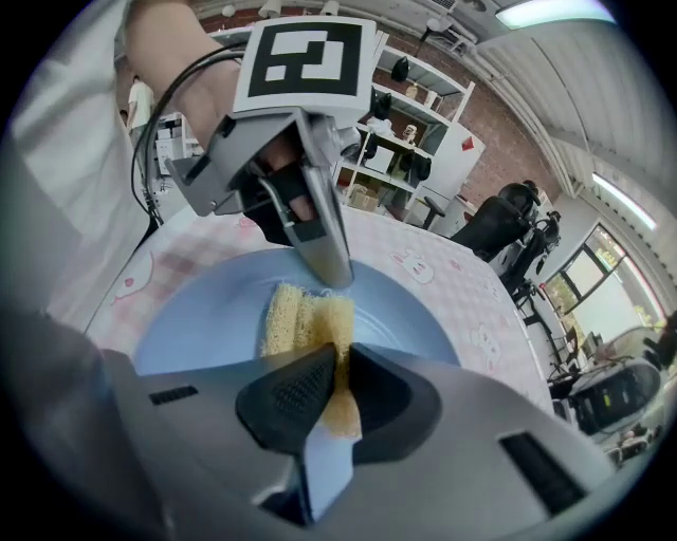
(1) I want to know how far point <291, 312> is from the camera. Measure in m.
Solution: ~0.120 meters
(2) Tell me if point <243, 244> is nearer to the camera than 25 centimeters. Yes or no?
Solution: yes
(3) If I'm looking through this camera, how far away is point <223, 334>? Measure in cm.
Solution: ~10.3 centimeters
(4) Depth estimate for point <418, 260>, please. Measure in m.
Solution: ~0.290 meters
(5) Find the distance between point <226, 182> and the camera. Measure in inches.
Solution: ~2.7 inches
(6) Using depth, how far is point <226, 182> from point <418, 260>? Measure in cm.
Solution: ~30.4 centimeters
